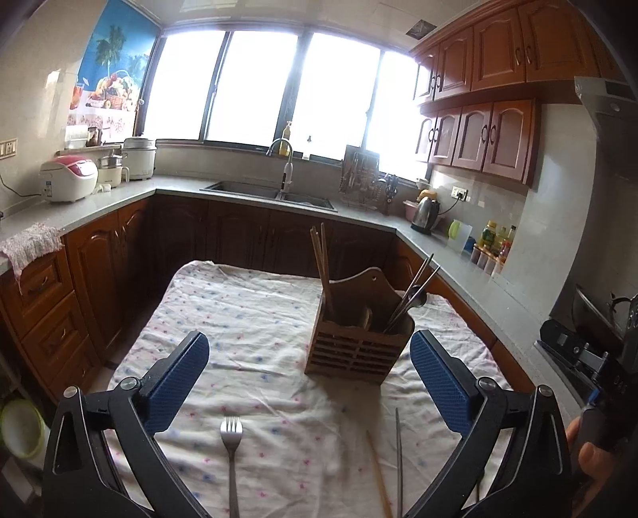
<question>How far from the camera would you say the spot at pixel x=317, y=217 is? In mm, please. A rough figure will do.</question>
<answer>1318 mm</answer>
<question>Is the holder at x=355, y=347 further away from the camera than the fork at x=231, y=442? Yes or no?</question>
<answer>Yes</answer>
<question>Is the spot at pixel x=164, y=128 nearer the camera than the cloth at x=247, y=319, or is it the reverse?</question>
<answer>The cloth at x=247, y=319</answer>
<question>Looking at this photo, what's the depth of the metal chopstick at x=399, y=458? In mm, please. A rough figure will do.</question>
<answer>247 mm</answer>
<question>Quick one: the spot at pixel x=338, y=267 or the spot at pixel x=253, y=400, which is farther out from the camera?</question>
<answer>The spot at pixel x=338, y=267</answer>
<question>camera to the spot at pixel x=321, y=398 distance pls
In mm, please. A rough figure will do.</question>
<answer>338 mm</answer>
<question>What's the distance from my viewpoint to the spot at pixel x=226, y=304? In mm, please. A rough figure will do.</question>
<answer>507 mm</answer>
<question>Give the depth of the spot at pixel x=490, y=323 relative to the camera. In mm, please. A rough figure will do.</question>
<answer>565 mm</answer>
